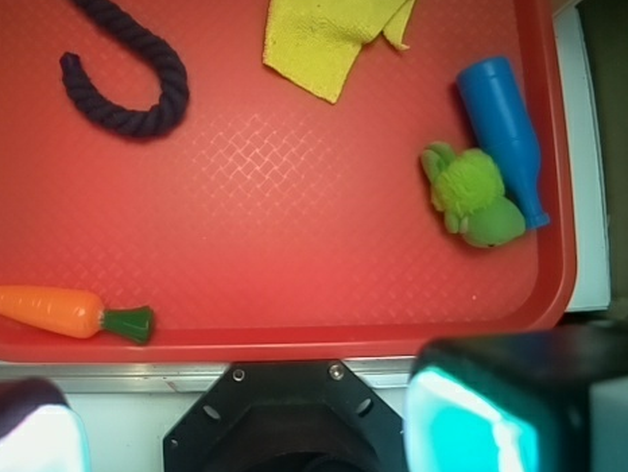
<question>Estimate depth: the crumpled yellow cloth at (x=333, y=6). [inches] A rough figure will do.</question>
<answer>12 inches.</answer>
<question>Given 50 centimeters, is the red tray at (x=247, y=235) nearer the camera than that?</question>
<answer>Yes.</answer>
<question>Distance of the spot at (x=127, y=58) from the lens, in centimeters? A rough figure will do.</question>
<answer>29 centimeters.</answer>
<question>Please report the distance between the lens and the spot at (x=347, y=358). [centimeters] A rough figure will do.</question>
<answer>28 centimeters.</answer>
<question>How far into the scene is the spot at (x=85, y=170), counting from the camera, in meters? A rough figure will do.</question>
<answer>0.28 meters.</answer>
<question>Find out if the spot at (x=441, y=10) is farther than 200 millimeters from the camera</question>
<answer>Yes.</answer>
